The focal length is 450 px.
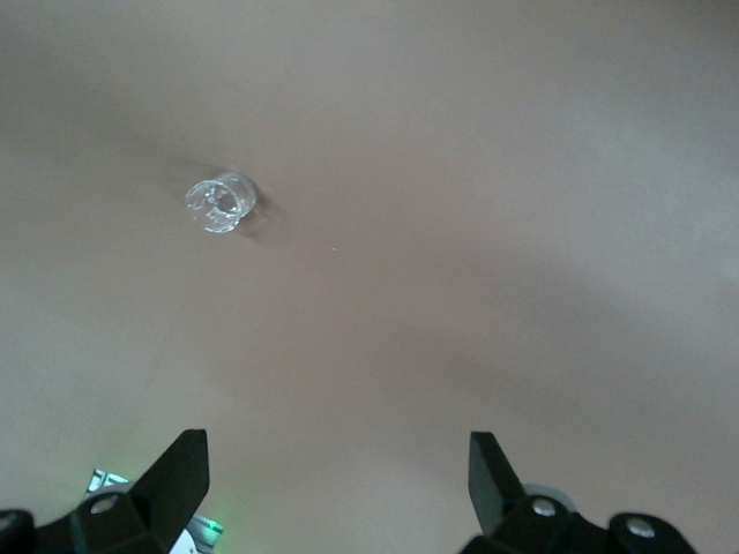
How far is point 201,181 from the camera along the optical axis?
454mm

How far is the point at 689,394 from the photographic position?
495 millimetres

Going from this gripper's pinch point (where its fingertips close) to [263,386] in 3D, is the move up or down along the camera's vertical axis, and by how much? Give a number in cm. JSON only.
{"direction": "down", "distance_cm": 7.0}

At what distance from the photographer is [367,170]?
43.5 centimetres

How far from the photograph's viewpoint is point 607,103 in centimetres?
39.5

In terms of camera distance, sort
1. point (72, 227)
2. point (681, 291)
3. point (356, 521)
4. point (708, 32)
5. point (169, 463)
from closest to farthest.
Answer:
point (169, 463) < point (708, 32) < point (681, 291) < point (72, 227) < point (356, 521)

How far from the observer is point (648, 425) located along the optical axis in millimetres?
514

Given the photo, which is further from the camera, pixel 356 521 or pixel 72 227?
pixel 356 521

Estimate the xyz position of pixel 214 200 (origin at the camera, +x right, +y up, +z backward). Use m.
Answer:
(-0.162, 0.081, -0.457)

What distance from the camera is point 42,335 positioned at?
541 millimetres

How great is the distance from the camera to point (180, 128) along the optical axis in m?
0.44

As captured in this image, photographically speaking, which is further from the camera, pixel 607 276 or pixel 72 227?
pixel 72 227

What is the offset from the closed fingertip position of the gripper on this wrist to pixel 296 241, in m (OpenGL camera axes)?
(-0.069, 0.099, -0.305)

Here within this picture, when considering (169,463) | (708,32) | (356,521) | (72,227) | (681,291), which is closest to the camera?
(169,463)

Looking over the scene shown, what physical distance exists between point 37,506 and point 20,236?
42.8 centimetres

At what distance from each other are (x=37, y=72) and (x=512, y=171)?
46.6 centimetres

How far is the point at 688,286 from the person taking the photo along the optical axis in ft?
1.48

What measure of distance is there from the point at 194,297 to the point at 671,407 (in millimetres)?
555

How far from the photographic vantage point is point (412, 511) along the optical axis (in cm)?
59.4

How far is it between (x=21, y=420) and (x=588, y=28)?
0.80 m

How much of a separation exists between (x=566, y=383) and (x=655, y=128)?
277mm

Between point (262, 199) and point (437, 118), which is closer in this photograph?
point (437, 118)

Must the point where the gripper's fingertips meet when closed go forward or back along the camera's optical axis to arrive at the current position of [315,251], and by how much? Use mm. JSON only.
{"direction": "forward", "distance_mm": 307}

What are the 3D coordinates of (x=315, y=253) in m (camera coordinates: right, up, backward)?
(-0.060, 0.027, -0.471)

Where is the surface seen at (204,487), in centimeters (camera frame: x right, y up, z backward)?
(-5.7, -7.1, -15.2)

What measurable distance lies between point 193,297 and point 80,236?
13.8 centimetres

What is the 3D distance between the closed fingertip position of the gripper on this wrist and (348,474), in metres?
0.46
